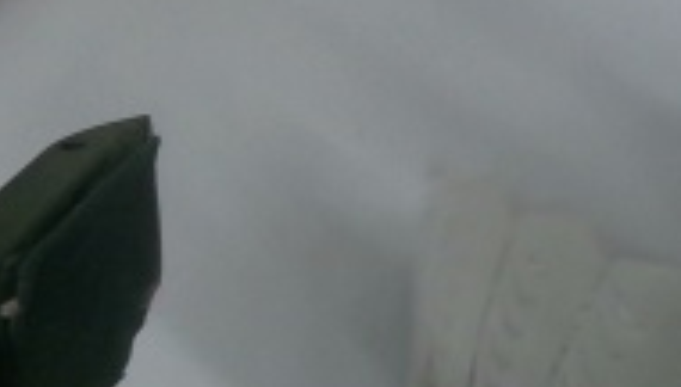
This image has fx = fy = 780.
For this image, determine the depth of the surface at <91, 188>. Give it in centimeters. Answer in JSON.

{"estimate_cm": 7.9}

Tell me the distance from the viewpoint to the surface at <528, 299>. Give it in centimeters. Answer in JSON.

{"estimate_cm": 13.3}

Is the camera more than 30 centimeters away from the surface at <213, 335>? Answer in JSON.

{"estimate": false}

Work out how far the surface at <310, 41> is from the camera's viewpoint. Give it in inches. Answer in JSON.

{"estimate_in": 6.6}

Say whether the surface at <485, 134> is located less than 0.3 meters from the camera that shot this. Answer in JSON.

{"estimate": true}

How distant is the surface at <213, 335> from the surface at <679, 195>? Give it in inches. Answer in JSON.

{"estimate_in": 3.6}

